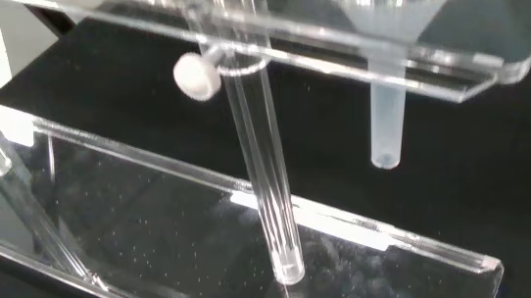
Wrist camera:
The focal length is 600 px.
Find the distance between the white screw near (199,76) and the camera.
18.1 centimetres
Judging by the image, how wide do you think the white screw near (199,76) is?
1.3 centimetres
